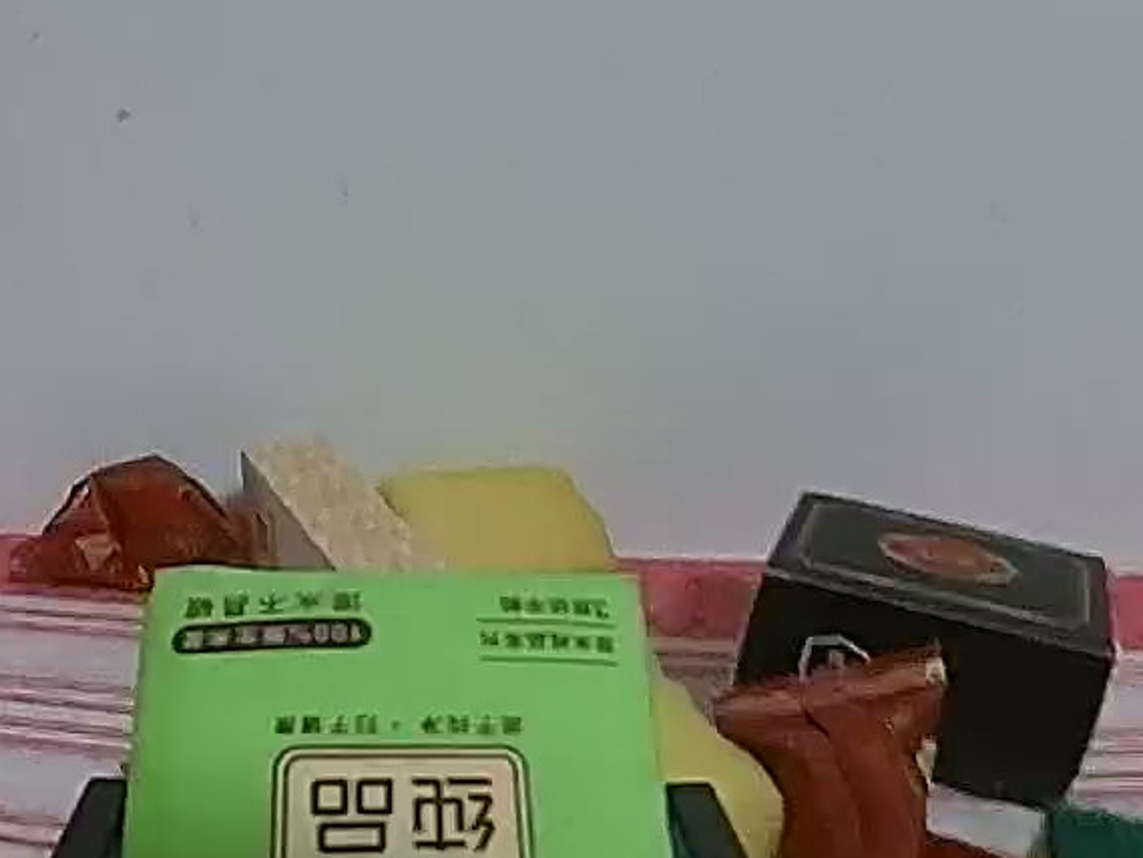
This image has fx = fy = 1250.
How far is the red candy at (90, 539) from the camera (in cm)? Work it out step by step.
Real size ≈ 6.4 cm
Endpoints: (15, 561), (218, 502)
Size in the image = √((218 − 15)² + (561 − 502)²) = 211 px
Distance = focal length × real size / size in the image = 1250 × 6.4 / 211 = 37.9 cm
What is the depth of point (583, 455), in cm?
37.7
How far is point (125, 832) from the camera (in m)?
0.10
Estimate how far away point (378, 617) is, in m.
0.11
